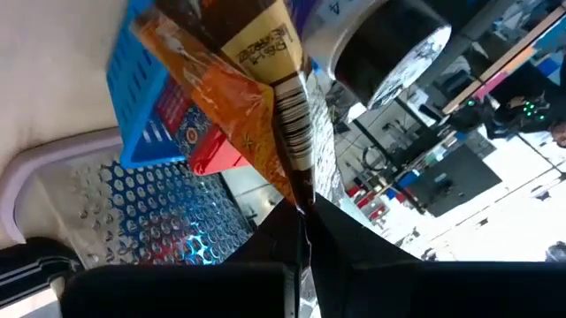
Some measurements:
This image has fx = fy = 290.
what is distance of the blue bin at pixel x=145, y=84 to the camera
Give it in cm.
Looks like 12.3 cm.
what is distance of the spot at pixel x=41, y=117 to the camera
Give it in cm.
Looks like 15.8 cm.
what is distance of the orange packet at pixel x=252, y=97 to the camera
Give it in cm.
Looks like 7.9 cm.
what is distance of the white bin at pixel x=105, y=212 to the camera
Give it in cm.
Looks like 17.9 cm.
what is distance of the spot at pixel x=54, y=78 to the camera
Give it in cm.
Looks like 14.7 cm.
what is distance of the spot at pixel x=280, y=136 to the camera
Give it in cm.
Looks like 8.2 cm.
